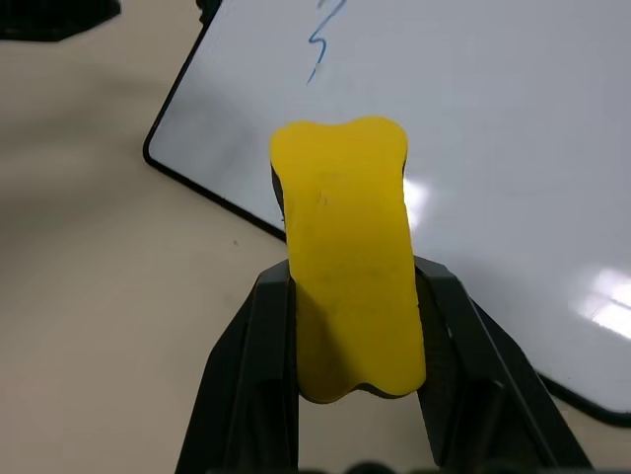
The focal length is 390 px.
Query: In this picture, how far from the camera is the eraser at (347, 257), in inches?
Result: 3.2 in, roughly.
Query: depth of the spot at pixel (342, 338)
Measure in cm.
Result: Maybe 7.6 cm.
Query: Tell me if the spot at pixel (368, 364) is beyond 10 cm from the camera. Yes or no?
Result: No
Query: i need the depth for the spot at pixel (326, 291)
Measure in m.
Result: Maybe 0.079 m.
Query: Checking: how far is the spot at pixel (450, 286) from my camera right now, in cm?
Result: It's about 7.6 cm away.
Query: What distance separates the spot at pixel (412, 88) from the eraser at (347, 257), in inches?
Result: Roughly 5.2 in in a straight line.
